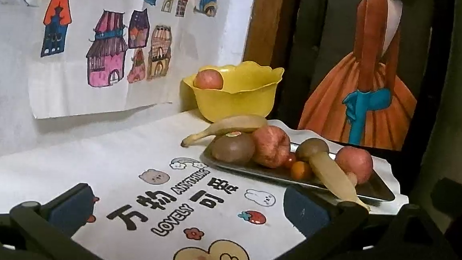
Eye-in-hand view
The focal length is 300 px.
Estimate the brown kiwi's real width, not how big it looks in the image. Measure in mm.
Answer:
~43 millimetres
Okay, and how long is the brown kiwi, in mm?
Answer:
~63 millimetres
What distance separates the brown kiwi at (234,148) from the yellow scalloped bowl at (242,92), in mm?
Answer:
~180 millimetres
